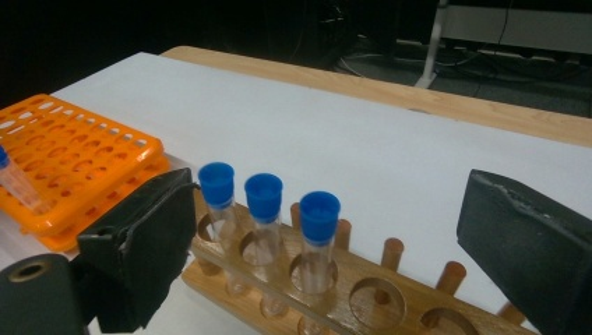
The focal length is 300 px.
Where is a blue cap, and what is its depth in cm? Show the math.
Position in the image: (264, 184)
Endpoints: (263, 173), (263, 222)
Span in pixels = 222 - 173 = 49 px
Real span ≈ 2.2 cm
Depth = focal length · real span / span in pixels = 300 · 2.2 / 49 = 13.5 cm
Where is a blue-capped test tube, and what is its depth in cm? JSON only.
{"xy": [319, 203], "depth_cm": 12.3}
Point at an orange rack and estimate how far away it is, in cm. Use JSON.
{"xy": [87, 158], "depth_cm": 28.4}
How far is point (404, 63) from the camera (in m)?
1.839
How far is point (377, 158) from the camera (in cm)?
32.2
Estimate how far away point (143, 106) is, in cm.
44.6
